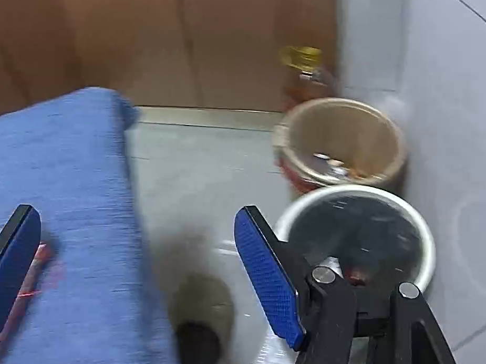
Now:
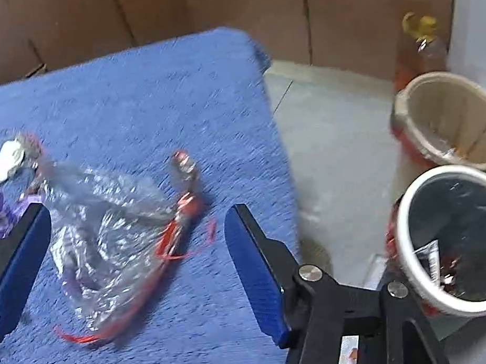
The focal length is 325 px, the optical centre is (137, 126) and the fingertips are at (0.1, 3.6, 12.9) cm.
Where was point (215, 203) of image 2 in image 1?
[61, 248]
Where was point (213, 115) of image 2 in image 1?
[70, 170]
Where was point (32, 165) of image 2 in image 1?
out of view
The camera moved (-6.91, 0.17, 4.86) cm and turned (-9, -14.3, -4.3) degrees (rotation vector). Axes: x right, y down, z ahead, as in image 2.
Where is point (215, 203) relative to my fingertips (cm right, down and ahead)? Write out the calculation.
In image 1: (61, 248)
Lens distortion: too large to triangulate
Depth ≈ 26.8 cm
Right of the camera ≈ 6.7 cm
Down from the camera ≈ 6.6 cm
From the fingertips = (right, down, depth) - fingertips = (6.7, 6.6, 26.8) - (0.1, 3.6, 12.9) = (6.6, 3.0, 13.9) cm
Between the fingers? no
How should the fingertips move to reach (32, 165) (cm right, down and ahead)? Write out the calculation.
In image 1: out of view, so can't triangulate
Depth ≈ 36.3 cm
Right of the camera ≈ -12.2 cm
Down from the camera ≈ 4.6 cm
From the fingertips = (right, down, depth) - fingertips = (-12.2, 4.6, 36.3) - (0.1, 3.6, 12.9) = (-12.3, 1.0, 23.4) cm
Between the fingers? no
